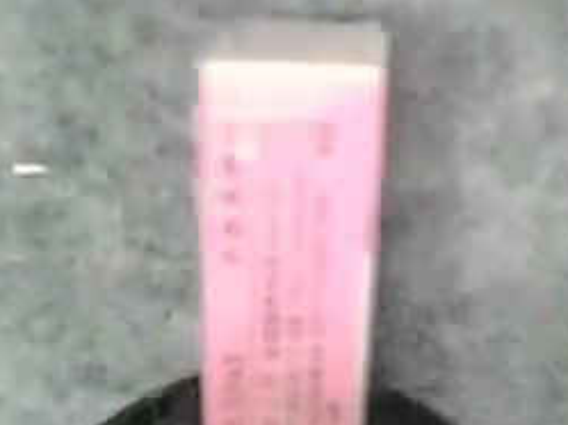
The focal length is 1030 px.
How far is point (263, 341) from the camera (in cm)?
10.4
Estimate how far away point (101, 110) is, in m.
0.105
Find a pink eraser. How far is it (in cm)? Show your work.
Pixel: (288, 321)
Endpoints: (202, 304), (373, 311)
Size in the image = sqrt((373 - 202)^2 + (311 - 304)^2) = 171 px
Actual size ≈ 1.7 cm
Distance = focal length * actual size / size in the image = 1030 * 1.7 / 171 = 10.2 cm
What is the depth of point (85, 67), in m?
0.103
